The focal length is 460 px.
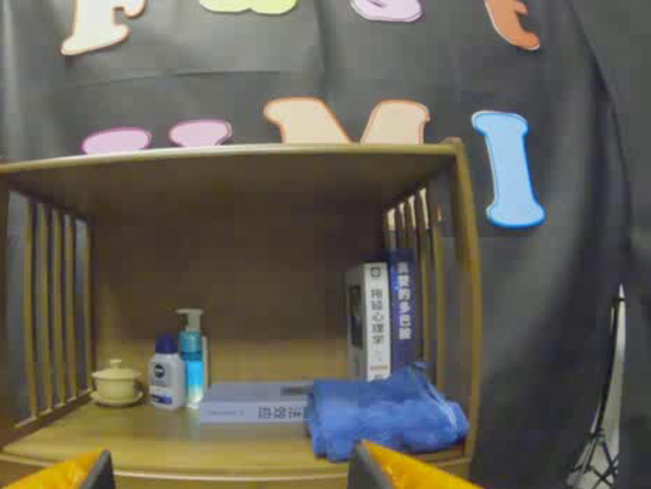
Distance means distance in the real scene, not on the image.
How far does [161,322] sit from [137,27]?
864mm

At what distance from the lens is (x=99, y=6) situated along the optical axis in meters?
0.997

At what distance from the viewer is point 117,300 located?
77.3cm

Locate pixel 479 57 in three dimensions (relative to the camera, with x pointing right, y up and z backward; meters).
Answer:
(0.449, 0.592, -1.139)

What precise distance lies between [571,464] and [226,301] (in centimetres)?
109.7

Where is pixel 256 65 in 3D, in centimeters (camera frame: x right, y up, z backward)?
(-14.7, 49.4, -102.6)

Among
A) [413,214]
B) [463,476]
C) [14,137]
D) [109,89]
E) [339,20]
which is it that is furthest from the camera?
[339,20]

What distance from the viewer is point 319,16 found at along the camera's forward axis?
42.89 inches

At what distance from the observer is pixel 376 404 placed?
50.2cm

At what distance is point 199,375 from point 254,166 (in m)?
0.404

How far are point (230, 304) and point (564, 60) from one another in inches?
51.41

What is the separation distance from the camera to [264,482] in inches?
15.91

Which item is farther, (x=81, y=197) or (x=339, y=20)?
(x=339, y=20)

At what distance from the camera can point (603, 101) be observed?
1194 mm

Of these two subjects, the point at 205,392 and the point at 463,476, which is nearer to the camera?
the point at 463,476

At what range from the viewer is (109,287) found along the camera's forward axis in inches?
30.48

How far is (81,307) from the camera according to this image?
2.355ft

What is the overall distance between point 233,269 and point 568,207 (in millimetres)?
843

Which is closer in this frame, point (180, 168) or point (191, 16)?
point (180, 168)

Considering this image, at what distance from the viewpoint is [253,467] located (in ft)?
1.427

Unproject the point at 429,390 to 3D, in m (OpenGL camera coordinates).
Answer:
(0.133, -0.197, -0.525)

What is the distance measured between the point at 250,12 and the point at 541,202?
2.985 feet

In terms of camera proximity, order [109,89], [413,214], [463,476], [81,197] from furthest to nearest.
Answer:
1. [109,89]
2. [413,214]
3. [81,197]
4. [463,476]
